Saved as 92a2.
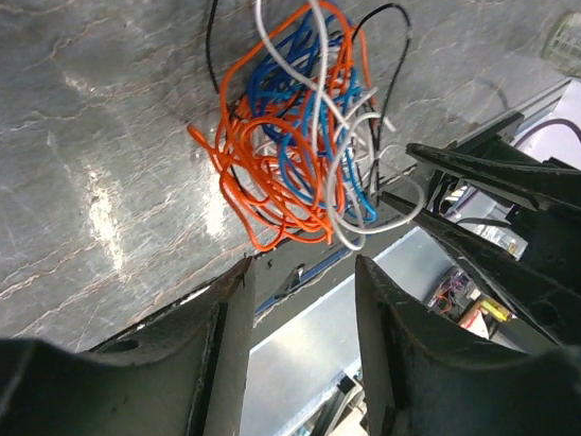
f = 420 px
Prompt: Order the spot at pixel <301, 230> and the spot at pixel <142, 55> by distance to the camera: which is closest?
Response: the spot at pixel <142, 55>

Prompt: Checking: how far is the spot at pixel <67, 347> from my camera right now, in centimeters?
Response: 19.7 cm

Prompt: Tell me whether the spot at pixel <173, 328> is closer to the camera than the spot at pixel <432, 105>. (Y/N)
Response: Y

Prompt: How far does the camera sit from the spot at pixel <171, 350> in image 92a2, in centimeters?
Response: 6.9 cm

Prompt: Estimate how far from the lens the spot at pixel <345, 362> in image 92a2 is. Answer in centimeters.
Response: 68.0 cm

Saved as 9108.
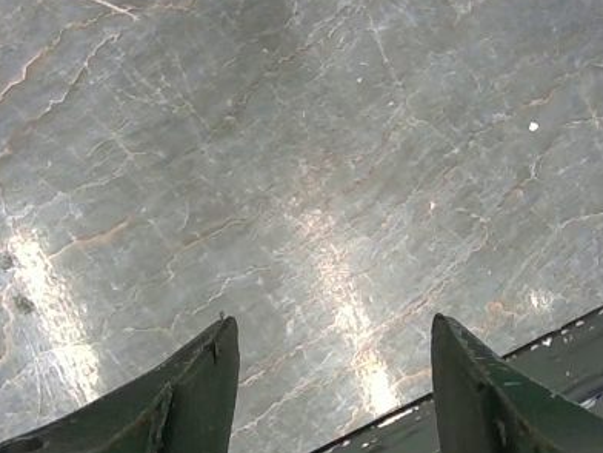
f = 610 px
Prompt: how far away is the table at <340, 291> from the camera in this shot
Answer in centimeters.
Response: 39.5 cm

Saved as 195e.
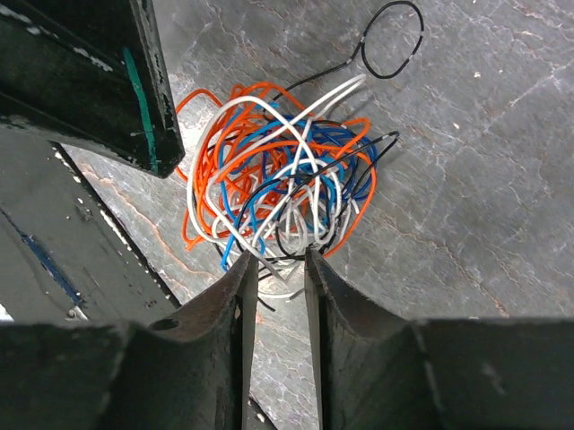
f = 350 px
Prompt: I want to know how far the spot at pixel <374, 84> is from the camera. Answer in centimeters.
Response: 18.4 cm

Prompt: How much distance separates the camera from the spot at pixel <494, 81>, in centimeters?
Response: 17.4 cm

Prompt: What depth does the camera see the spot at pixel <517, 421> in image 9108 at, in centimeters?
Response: 8.1 cm

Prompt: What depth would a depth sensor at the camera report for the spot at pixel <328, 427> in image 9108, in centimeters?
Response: 39.6 cm

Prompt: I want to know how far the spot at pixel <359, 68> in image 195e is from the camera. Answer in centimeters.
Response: 18.3 cm

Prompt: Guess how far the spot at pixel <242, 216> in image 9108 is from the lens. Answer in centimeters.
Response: 37.7 cm

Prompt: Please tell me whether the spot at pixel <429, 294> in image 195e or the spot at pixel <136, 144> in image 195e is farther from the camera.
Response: the spot at pixel <429, 294> in image 195e

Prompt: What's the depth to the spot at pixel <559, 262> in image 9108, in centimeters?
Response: 43.9 cm

